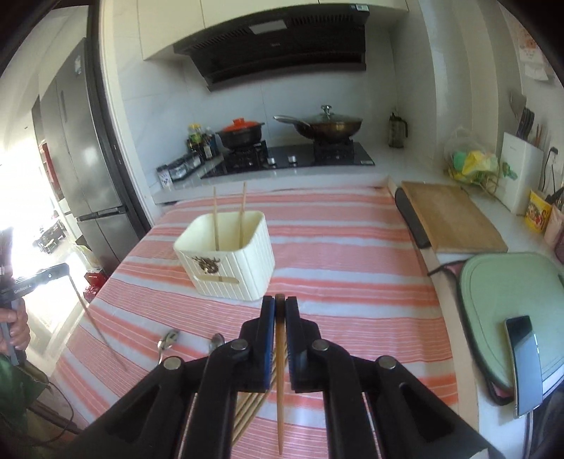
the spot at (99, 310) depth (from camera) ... 0.421 meters
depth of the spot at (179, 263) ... 0.527 meters
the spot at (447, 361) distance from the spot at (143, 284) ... 0.676 meters
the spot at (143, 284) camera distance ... 0.485 meters
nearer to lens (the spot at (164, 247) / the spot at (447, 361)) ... the spot at (447, 361)
